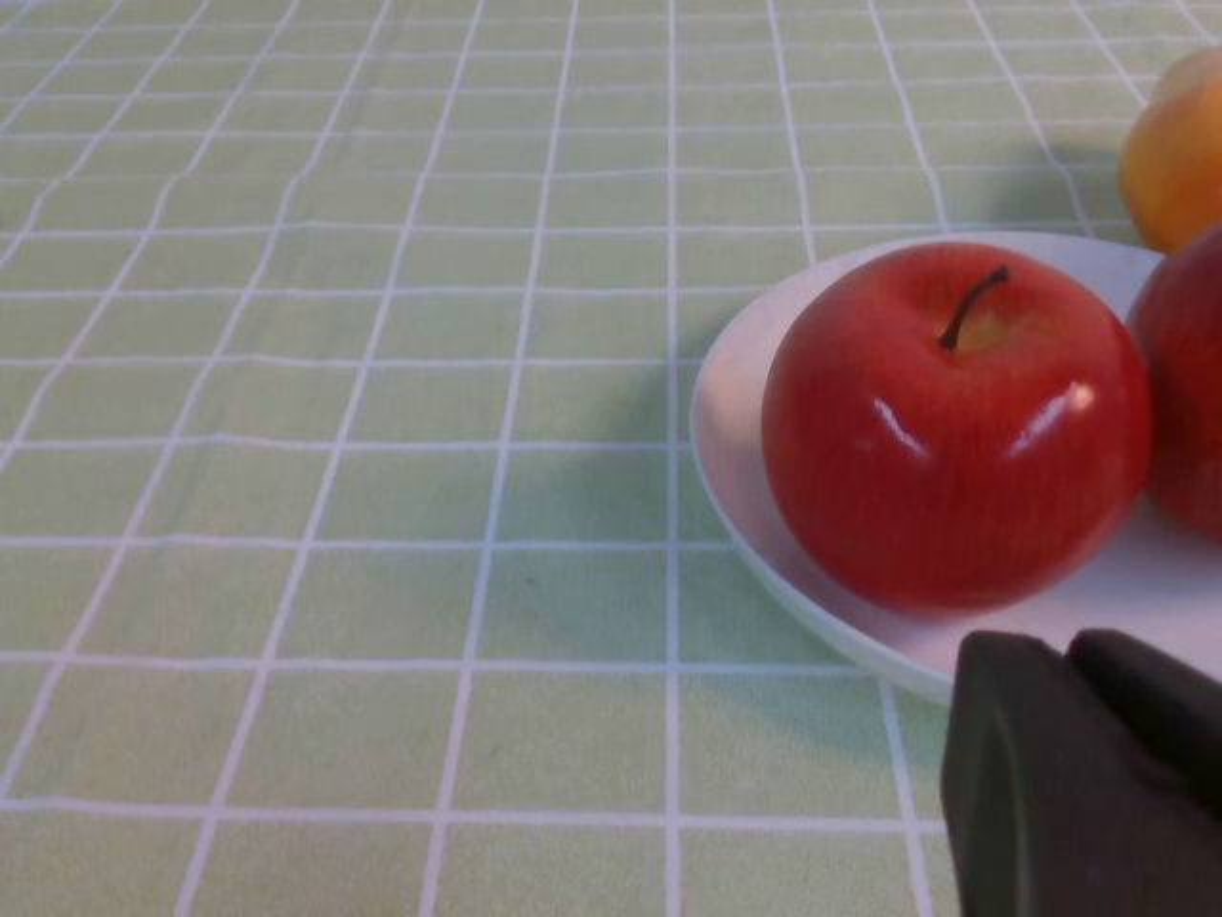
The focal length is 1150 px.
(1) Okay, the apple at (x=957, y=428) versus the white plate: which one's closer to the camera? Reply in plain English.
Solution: Out of the apple at (x=957, y=428) and the white plate, closest to the camera is the apple.
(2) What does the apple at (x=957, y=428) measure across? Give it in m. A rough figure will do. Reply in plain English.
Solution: Width-wise, the apple at (x=957, y=428) comes in at 0.08 meters.
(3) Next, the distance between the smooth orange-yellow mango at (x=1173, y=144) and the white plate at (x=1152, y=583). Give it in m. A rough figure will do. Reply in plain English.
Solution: The direct distance between the smooth orange-yellow mango at (x=1173, y=144) and the white plate at (x=1152, y=583) works out to 0.16 meters.
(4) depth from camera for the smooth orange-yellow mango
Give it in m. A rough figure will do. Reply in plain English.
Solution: From the lens, the smooth orange-yellow mango is about 0.36 meters away.
